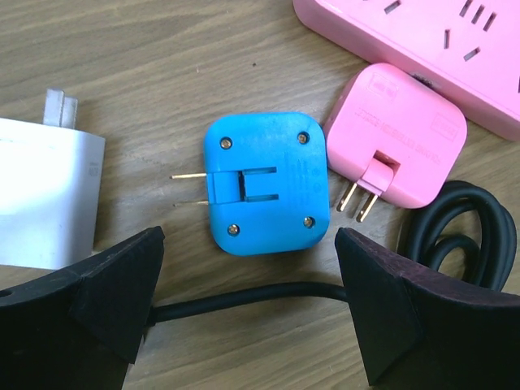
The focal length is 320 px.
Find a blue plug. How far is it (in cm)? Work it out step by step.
Location: (264, 183)
Edge pixels: (262, 113), (272, 252)
Span in pixels = √((272 - 262)² + (252 - 113)²) = 139 px
Actual span ≈ 6.4 cm
Depth = focal length × actual span / span in pixels = 320 × 6.4 / 139 = 14.7 cm
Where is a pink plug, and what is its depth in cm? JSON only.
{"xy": [398, 134], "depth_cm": 15.2}
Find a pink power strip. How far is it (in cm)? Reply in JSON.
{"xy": [422, 41], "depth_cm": 13.6}
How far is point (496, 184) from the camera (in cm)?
17.9
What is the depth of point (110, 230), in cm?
15.4
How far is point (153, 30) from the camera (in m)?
0.150
